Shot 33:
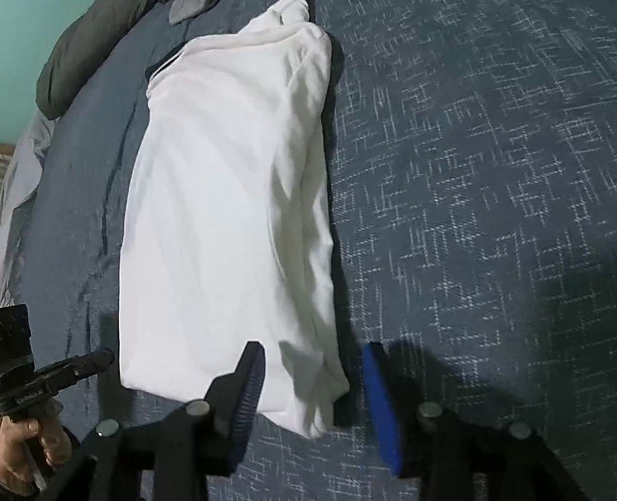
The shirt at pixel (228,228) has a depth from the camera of 6.9 inches.
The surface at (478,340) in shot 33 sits 4.7 inches from the camera.
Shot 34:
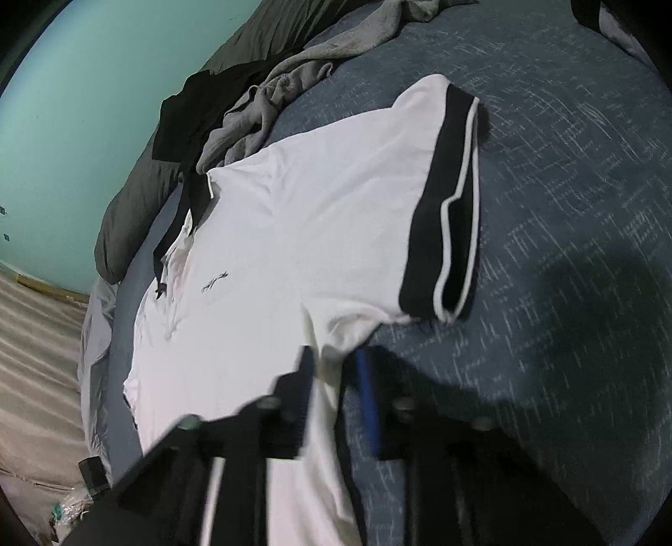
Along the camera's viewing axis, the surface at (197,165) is 14.1 inches out.
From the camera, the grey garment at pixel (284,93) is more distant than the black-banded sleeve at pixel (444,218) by 7.8 inches.
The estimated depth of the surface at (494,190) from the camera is 4.0 inches.
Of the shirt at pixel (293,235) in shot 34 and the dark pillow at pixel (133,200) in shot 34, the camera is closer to the shirt.
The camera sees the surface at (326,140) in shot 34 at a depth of 7.2 inches.
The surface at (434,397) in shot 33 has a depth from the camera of 4.9 inches.
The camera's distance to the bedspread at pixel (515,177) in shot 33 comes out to 4.7 inches.
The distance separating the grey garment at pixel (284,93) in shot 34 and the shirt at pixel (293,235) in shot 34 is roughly 10.8 inches.
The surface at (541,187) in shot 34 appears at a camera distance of 3.3 inches.
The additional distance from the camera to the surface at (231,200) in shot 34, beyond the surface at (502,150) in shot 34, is 6.3 inches.
